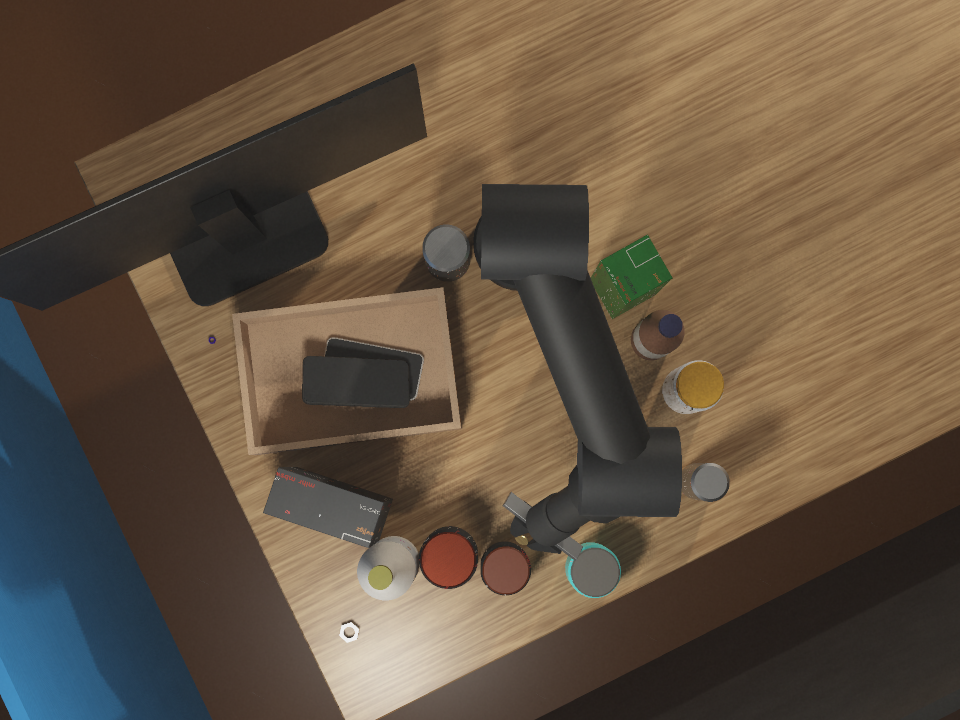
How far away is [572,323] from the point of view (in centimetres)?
164.0

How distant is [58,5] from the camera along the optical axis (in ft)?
9.538

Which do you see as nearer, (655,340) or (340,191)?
(655,340)

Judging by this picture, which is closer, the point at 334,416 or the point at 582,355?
the point at 582,355

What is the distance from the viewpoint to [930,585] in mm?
2295

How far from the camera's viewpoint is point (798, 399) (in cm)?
219.5

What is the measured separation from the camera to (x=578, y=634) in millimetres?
2823

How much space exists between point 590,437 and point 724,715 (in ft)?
2.066

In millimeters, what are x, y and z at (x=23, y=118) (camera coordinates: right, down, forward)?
(-874, -463, 2892)

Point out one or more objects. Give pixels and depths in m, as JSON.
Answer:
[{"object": "phone", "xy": [355, 382], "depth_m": 2.152}]

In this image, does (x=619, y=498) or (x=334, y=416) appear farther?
(x=334, y=416)

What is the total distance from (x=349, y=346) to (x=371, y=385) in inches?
2.93

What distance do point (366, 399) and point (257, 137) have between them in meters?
0.497

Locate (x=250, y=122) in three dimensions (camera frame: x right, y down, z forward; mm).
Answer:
(-338, -350, 2224)

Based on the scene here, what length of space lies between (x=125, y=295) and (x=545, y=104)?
1.034 m

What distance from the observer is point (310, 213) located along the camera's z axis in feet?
7.231

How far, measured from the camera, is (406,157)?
2.220 metres

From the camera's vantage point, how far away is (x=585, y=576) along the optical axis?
2.079 meters
